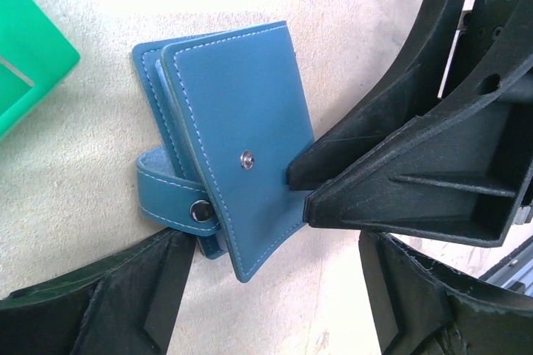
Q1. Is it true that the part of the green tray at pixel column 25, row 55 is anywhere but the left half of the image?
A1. No

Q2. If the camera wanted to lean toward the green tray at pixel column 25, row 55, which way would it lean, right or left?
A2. Left

